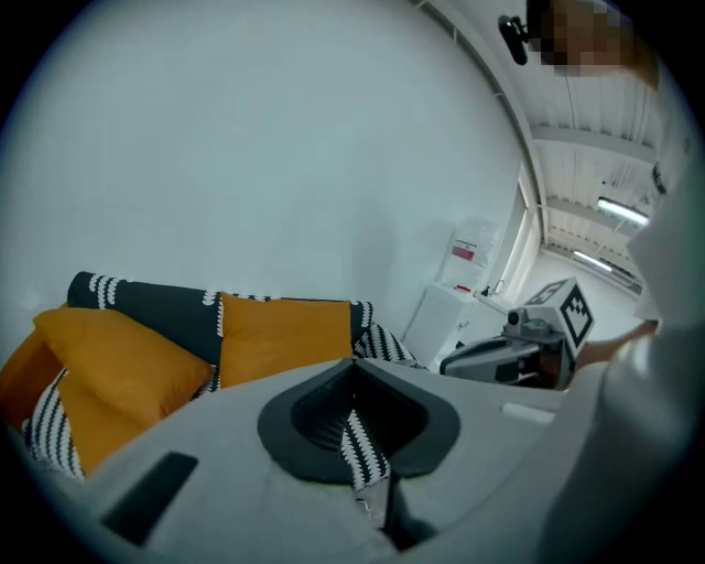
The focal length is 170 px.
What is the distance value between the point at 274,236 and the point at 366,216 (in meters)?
0.406

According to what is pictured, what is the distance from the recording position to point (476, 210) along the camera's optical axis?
3.545ft

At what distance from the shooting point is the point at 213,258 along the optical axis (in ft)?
1.704

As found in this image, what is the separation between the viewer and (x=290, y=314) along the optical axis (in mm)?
576

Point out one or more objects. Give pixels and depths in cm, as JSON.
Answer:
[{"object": "upright cushion", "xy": [284, 336], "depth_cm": 53.9}]

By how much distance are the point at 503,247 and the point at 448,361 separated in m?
3.011

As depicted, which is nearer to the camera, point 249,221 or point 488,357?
point 488,357

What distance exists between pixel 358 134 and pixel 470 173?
2.986ft

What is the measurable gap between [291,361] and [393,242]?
72.4 cm

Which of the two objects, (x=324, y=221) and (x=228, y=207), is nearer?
(x=228, y=207)

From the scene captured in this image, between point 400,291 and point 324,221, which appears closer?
point 324,221

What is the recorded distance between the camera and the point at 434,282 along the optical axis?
1.096 m

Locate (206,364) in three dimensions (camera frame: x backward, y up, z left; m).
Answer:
(-0.448, -0.310, 0.525)

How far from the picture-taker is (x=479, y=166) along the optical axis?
3.079 ft

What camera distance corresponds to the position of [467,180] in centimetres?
92.6

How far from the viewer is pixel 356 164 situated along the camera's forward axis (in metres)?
0.620

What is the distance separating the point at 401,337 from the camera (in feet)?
3.960

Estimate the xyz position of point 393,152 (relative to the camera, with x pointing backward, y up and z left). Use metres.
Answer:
(-0.661, 0.596, -0.199)
